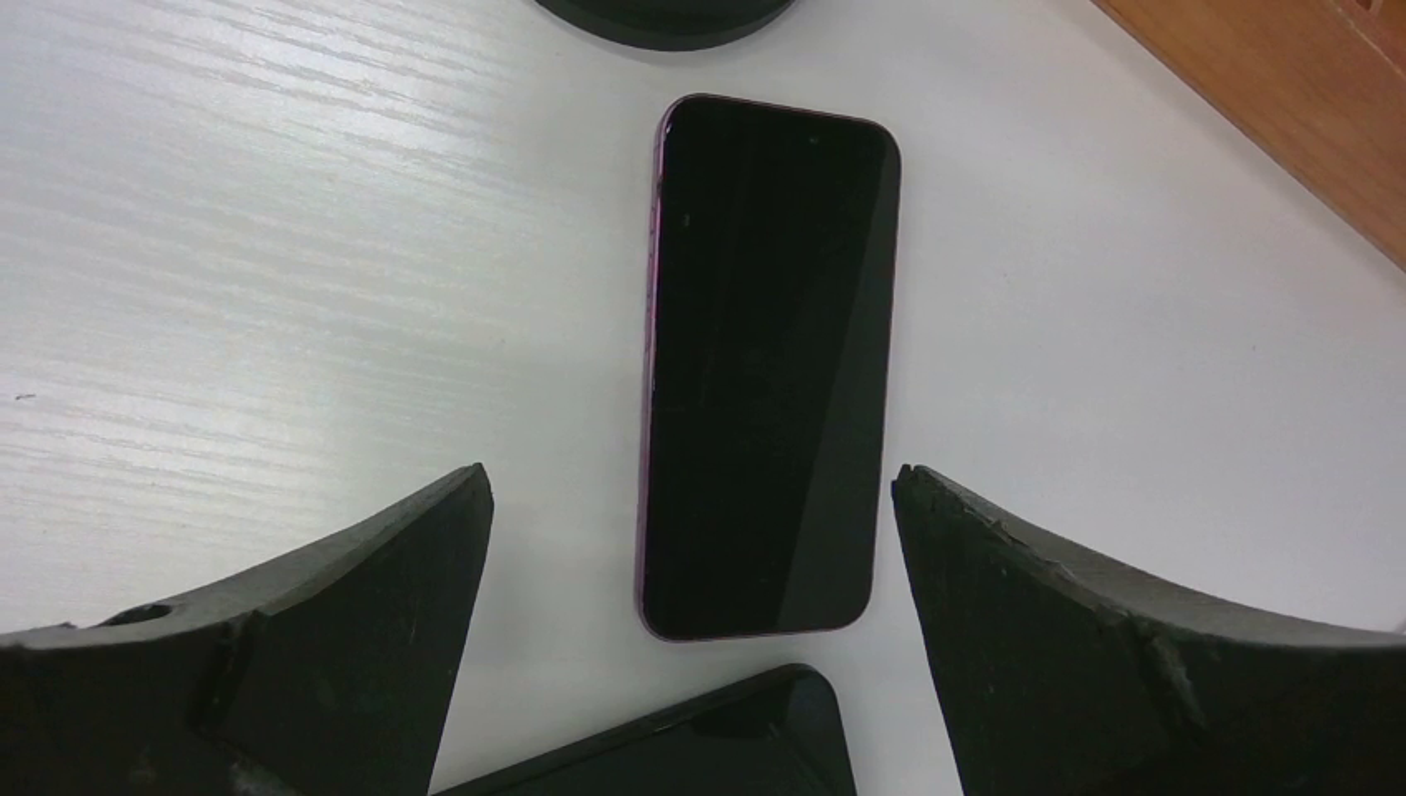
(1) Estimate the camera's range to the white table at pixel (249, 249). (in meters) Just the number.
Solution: 0.164
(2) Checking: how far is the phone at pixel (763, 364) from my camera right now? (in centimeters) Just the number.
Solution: 19.8
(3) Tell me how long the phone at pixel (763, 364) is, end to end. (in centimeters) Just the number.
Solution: 14.6
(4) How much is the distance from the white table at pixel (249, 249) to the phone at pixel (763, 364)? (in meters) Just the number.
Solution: 0.128
